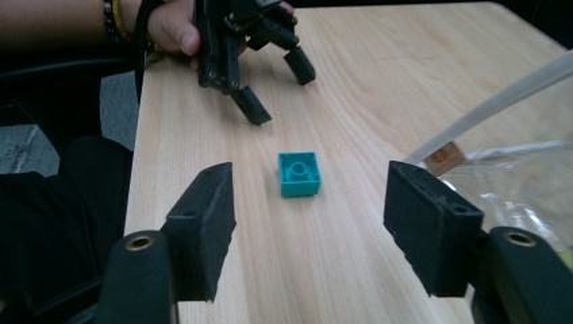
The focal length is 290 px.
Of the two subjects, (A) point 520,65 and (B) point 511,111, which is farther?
(A) point 520,65

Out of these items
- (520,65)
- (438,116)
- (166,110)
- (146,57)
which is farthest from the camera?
(520,65)

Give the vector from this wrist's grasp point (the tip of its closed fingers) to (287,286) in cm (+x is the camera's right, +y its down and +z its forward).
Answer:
(-0.8, 8.0, 9.0)

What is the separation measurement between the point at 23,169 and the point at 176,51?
1.070m

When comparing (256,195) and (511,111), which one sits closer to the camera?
(256,195)

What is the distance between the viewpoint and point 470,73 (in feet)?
1.250

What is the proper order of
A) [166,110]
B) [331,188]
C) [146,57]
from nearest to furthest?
1. [331,188]
2. [166,110]
3. [146,57]

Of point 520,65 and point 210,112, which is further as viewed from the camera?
point 520,65

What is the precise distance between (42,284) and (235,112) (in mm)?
209

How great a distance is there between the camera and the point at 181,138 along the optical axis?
281 mm

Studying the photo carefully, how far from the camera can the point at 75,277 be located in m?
0.225

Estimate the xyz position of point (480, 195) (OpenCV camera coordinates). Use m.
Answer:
(0.173, 0.029, 0.261)

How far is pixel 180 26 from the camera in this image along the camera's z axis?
0.276 metres

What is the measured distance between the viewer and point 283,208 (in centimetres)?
24.0

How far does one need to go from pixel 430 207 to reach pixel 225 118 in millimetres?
253

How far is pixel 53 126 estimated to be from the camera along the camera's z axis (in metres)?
0.380

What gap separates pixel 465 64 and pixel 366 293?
350 millimetres

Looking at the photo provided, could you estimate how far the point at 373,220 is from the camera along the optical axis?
23.8 cm

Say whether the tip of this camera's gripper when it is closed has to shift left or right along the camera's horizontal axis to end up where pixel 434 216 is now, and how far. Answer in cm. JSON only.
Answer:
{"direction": "right", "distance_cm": 2.9}

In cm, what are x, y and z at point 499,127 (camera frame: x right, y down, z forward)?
(23.2, -3.8, 31.8)

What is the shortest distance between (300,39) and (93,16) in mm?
246

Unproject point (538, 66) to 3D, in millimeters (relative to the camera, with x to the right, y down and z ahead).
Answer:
(348, -132, 403)

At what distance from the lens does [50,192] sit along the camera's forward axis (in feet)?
0.921

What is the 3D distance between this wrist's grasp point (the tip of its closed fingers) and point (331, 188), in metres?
0.148

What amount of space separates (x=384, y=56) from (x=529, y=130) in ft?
0.615

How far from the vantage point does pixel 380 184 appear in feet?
0.859

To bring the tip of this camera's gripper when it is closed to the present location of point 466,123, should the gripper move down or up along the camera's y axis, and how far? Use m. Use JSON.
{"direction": "up", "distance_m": 0.034}
